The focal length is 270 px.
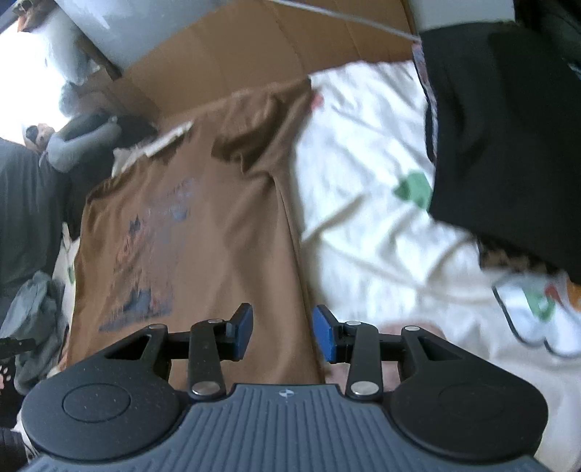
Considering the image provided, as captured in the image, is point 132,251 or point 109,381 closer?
point 109,381

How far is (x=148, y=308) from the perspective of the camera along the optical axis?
1.117 ft

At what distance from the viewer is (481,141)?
0.565ft

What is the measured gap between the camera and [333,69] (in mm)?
414

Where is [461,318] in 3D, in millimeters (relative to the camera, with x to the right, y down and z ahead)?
(141, 63, 180)

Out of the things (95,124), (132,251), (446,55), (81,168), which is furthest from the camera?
(95,124)

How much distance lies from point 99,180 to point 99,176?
0.01 metres

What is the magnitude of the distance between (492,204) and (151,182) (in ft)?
1.85

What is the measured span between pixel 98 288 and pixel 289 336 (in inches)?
17.54

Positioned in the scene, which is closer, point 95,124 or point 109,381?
point 109,381

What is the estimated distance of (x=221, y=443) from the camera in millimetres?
38

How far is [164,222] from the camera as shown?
419 millimetres

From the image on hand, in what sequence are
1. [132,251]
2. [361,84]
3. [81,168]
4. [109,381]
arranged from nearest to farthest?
[109,381] < [361,84] < [132,251] < [81,168]

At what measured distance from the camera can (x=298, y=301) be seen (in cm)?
24.7

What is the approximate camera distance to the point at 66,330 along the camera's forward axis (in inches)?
17.54

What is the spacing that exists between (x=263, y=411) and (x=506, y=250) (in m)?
0.23

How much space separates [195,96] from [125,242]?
42.9 centimetres

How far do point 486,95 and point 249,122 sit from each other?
373 millimetres

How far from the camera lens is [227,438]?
0.04 meters

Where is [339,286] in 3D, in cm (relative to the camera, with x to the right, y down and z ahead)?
(4.9, 4.3, 25.4)

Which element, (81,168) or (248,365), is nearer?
(248,365)

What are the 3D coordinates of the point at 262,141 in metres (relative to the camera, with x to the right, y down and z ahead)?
(-0.038, -0.147, 0.376)

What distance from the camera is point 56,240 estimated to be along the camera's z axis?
2.077 ft
